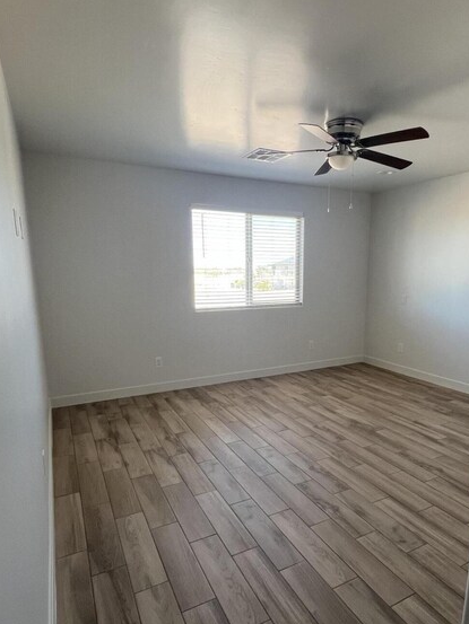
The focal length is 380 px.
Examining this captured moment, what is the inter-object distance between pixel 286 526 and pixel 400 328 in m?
3.93

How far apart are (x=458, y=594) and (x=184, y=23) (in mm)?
2875

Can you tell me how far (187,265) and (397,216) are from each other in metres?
3.00

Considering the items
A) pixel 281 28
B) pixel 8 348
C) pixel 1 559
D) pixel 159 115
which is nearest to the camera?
pixel 1 559

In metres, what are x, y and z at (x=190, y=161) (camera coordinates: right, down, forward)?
(-0.43, -1.51, 4.14)

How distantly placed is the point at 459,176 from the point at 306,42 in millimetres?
3394

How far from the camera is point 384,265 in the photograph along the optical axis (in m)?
5.49

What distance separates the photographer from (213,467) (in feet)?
9.05

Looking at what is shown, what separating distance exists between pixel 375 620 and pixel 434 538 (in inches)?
26.4

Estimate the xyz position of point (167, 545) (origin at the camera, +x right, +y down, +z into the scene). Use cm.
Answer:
(-36, 127, 196)

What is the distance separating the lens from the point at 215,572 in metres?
1.75

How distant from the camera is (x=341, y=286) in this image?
5.59m

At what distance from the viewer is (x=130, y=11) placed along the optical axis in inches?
71.8

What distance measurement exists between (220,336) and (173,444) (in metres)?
1.89

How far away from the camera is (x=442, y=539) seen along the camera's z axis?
1858mm

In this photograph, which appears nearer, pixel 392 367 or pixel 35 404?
pixel 35 404

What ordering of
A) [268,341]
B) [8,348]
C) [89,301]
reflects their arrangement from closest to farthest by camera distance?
[8,348], [89,301], [268,341]

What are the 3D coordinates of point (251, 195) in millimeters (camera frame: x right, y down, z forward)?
(235, -1392, 4844)

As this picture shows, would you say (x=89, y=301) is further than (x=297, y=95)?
Yes

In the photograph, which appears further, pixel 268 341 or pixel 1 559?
pixel 268 341

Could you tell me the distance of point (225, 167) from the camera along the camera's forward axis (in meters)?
4.30

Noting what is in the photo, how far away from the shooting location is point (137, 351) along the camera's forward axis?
14.6ft

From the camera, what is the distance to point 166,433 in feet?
11.1
